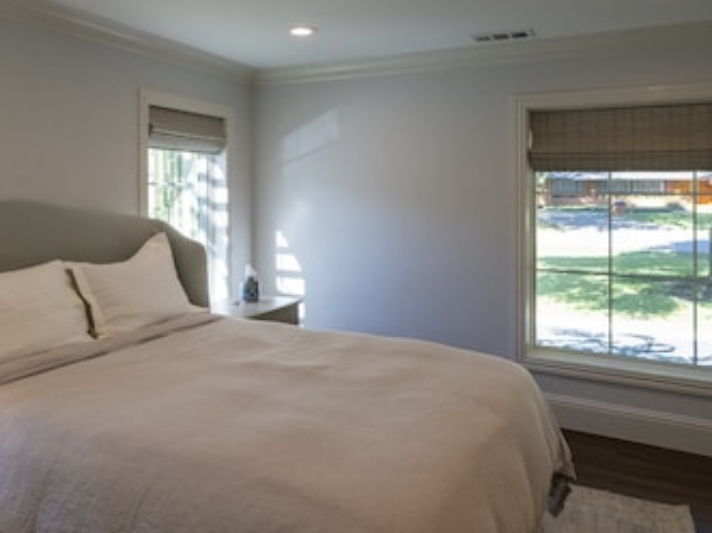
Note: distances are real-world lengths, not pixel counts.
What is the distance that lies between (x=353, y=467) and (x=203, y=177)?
3.30 m

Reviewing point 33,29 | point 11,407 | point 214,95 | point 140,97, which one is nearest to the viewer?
point 11,407

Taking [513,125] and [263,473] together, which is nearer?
[263,473]

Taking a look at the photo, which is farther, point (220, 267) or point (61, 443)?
point (220, 267)

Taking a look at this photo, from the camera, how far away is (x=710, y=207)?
3.80 m

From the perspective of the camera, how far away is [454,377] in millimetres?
2234

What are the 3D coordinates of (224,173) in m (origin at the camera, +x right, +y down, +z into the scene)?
(-0.95, -0.67, 4.45)

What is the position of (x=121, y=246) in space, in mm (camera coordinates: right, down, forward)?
(-1302, -114, 3386)

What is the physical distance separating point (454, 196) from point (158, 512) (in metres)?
3.12

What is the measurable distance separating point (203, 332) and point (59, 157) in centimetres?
124

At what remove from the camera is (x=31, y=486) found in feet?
5.38

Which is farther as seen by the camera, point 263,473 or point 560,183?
point 560,183

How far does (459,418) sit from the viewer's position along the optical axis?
73.7 inches

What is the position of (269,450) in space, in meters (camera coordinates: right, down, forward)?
(-0.22, 0.45, 1.56)

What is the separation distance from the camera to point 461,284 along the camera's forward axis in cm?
420

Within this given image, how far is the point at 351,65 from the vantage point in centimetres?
433

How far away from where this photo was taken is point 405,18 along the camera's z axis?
132 inches

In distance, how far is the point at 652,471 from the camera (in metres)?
3.52

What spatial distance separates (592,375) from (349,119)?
2.30m

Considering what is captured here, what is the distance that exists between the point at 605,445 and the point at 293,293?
2291mm

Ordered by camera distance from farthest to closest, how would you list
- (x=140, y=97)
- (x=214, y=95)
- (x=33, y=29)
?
(x=214, y=95), (x=140, y=97), (x=33, y=29)

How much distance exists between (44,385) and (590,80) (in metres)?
3.40

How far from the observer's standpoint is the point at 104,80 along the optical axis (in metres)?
3.41
